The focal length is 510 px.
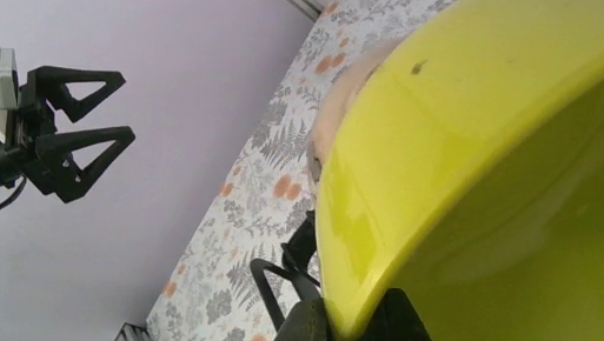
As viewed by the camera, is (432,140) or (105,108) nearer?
(432,140)

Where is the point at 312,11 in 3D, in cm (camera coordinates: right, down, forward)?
(2.3, -33.2, 104.0)

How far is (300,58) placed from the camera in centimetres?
97.6

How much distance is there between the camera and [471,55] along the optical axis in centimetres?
7.7

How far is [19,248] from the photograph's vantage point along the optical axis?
2.915ft

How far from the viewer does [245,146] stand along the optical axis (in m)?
0.97

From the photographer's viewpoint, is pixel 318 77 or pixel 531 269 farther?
pixel 318 77

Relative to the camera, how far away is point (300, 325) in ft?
0.25

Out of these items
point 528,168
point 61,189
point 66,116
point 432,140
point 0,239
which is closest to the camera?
point 432,140

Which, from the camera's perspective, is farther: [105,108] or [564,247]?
[105,108]

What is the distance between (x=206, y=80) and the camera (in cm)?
98.2

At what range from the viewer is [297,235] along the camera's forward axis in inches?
10.46

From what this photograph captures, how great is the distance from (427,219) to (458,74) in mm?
25

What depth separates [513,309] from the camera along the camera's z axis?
0.15 meters

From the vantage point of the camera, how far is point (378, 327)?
0.249ft

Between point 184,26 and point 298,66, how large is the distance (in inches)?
8.83

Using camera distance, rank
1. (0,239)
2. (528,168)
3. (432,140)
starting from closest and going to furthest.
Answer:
(432,140) < (528,168) < (0,239)

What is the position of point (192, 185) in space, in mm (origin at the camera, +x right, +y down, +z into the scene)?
(-214, 28, 1009)

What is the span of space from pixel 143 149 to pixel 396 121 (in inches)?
36.43

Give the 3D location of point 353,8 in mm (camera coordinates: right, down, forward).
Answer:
(95, -294, 903)

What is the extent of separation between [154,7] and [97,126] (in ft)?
0.77

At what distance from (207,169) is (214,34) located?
10.42 inches

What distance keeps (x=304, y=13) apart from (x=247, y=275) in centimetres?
57.2
